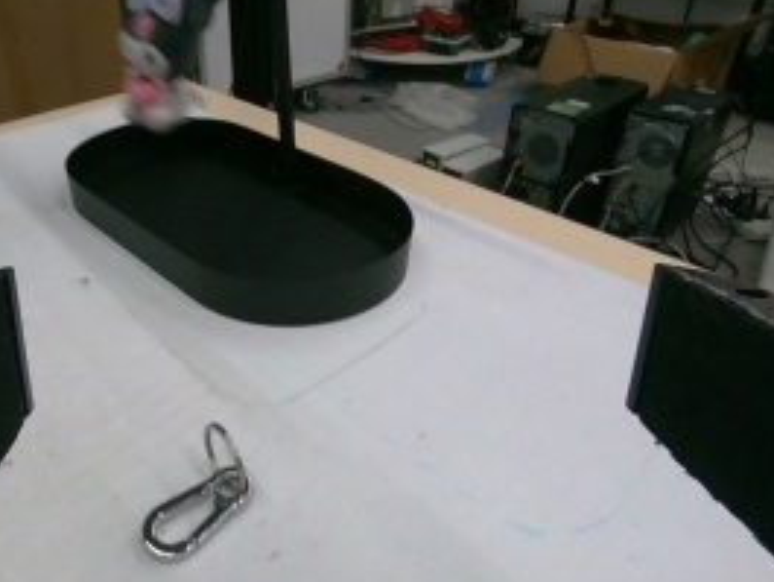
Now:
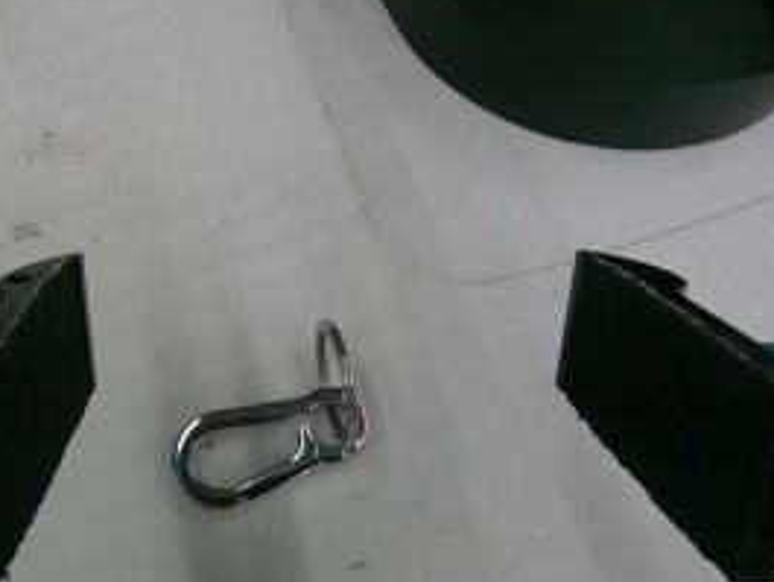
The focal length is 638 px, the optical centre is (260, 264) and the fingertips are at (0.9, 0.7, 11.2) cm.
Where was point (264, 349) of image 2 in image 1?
[176, 471]
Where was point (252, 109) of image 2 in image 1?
[127, 362]
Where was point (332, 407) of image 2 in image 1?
[228, 481]
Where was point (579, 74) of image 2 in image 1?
[295, 285]
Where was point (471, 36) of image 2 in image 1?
[237, 287]
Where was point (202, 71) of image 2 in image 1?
[89, 352]
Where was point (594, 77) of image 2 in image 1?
[302, 284]
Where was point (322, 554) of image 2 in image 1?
[252, 558]
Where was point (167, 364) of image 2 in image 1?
[121, 500]
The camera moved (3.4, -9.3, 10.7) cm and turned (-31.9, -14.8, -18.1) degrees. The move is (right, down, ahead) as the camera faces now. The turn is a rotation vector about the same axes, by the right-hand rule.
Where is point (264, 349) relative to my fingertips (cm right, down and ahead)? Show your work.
Match in image 1: (176, 471)
Lens distortion: small
Corrected for the turn = (176, 471) rotated by (31.9, 14.8, 18.1) degrees = (341, 100)
Shift in y = 100 - 349 = -249 px
Pixels from centre = 100 - 264 = -164 px
Depth = (focal length · move down - pixels from centre · move ahead) / shift = (638 · (-9.3) - (-164) · 10.7) / (-249) = (-5933.4 - (-1754.8)) / (-249) = -4178.6 / (-249) = 16.8 cm
Right of the camera = (x - centre x) · depth / focal length = (264 - 260) · 16.8 / 638 = 0.1 cm
Down from the camera = (y - centre y) · depth / focal length = (349 - 264) · 16.8 / 638 = 2.2 cm
Offset = (right, down, depth) - fingertips = (0.1, 2.2, 16.8) - (0.9, 0.7, 11.2) = (-0.8, 1.5, 5.6) cm
Between the fingers? no
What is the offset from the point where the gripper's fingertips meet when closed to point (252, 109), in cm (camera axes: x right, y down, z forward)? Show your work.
Match in image 1: (127, 362)
Lens distortion: small
Corrected for the turn = (127, 362) rotated by (31.9, 14.8, 18.1) degrees = (326, -26)
Shift in y = -26 - 109 = -135 px
Pixels from centre = -26 - 264 = -290 px
Depth = (focal length · move down - pixels from centre · move ahead) / shift = (638 · (-9.3) - (-290) · 10.7) / (-135) = (-5933.4 - (-3103)) / (-135) = -2830.4 / (-135) = 21.0 cm
Right of the camera = (x - centre x) · depth / focal length = (252 - 260) · 21.0 / 638 = -0.3 cm
Down from the camera = (y - centre y) · depth / focal length = (109 - 264) · 21.0 / 638 = -5.1 cm
Offset = (right, down, depth) - fingertips = (-0.3, -5.1, 21.0) - (0.9, 0.7, 11.2) = (-1.2, -5.8, 9.8) cm
Between the fingers? no
